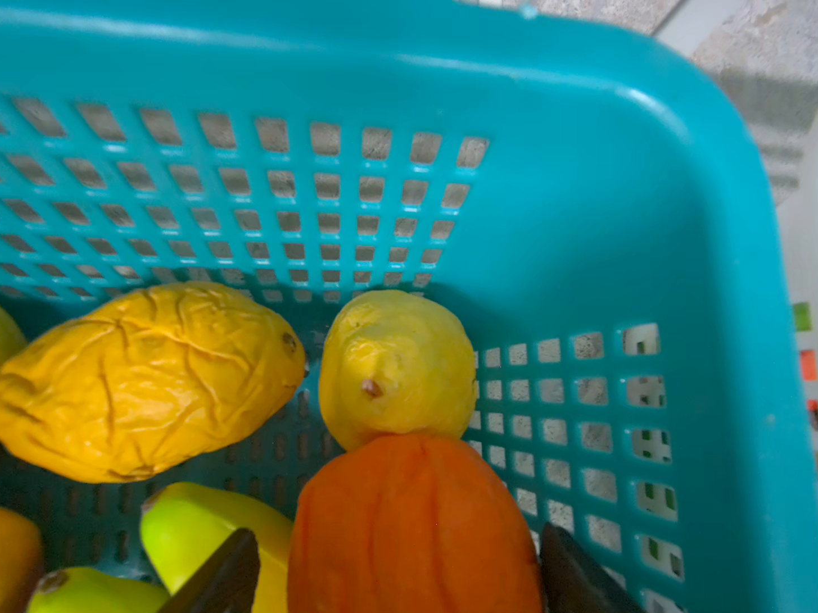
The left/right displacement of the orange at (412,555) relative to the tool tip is 4 mm to the right.
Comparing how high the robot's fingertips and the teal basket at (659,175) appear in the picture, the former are lower.
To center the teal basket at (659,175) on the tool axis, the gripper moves 54 mm to the right and 80 mm up.
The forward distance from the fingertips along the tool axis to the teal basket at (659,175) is 18 mm.
